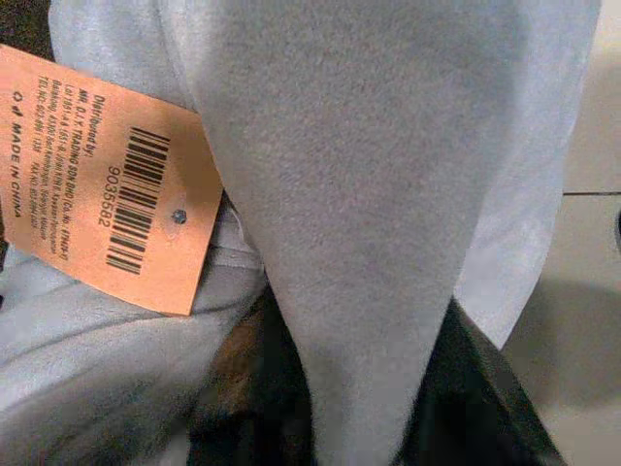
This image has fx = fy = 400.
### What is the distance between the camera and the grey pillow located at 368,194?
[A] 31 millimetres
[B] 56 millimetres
[B] 56 millimetres

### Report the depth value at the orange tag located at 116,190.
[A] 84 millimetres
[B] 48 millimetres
[A] 84 millimetres

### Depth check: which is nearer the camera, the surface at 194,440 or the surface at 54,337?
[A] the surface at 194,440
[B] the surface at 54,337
[A] the surface at 194,440

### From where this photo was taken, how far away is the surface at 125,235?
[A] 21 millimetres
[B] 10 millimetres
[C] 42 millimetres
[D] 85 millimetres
[D] 85 millimetres

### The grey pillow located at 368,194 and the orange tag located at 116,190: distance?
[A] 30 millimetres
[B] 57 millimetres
[B] 57 millimetres

